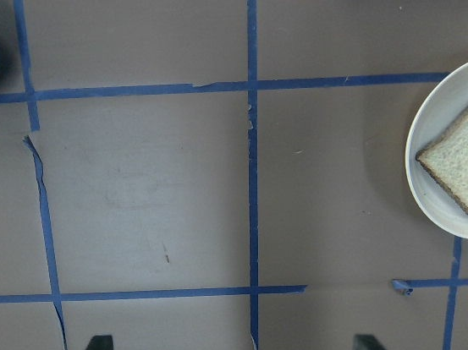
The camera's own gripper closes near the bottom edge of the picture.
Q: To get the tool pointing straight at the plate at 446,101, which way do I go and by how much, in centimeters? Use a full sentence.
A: In the plane normal to the approach direction, the tool must move to align with the plate at 446,101 by 24.8 centimetres right and 13.8 centimetres up.
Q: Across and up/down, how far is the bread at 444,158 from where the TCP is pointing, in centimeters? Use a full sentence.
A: To point right at the bread at 444,158, I need to shift 24.8 centimetres right and 7.7 centimetres up.
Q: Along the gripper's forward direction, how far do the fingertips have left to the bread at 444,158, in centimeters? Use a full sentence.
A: Only counting the approach direction, the bread at 444,158 is forward of the fingertip plane by 27.1 centimetres.
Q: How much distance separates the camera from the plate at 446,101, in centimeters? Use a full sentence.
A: From where the picture was taken, the plate at 446,101 is about 41.6 centimetres away.
